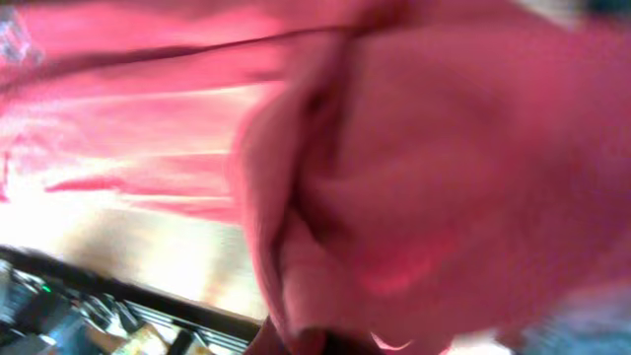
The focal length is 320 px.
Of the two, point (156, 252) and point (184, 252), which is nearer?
point (184, 252)

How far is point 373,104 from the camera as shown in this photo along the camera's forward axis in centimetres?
16.9

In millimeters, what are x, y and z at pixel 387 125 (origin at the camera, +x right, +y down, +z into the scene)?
(41, -27, 173)

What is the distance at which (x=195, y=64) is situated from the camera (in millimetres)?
193

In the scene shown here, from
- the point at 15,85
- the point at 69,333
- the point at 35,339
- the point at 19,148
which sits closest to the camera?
the point at 15,85

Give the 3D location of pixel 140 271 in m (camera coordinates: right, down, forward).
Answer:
(-0.226, 0.125, 0.418)

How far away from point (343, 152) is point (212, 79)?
91 mm

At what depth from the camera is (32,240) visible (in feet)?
1.605

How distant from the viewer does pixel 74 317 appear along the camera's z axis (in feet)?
1.679

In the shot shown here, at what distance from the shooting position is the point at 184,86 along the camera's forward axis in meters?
0.202

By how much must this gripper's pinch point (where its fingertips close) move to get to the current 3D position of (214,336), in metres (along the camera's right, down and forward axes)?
(-0.130, 0.178, 0.327)

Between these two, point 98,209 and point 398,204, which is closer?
point 398,204

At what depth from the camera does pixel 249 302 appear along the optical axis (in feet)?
1.190

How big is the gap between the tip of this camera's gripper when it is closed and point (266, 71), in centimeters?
12.8

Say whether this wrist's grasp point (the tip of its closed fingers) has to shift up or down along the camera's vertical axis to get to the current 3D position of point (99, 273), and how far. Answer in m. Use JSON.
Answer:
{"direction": "down", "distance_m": 0.113}

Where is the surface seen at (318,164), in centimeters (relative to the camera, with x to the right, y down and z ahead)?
(0.4, -0.7, 19.1)

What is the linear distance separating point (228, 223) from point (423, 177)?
0.547 feet

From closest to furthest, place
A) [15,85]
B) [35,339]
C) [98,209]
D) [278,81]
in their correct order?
1. [278,81]
2. [15,85]
3. [98,209]
4. [35,339]

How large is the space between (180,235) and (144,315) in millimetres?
244

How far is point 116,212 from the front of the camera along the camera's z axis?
33.0 centimetres

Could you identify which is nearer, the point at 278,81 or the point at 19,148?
the point at 278,81

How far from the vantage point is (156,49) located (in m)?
0.198

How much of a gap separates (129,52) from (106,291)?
1.376 ft

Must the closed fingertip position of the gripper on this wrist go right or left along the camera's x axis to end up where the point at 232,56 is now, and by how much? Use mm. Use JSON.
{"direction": "left", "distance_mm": 46}

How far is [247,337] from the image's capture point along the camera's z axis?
0.401m

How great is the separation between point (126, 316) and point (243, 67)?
474mm

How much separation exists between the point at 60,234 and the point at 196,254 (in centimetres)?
24.4
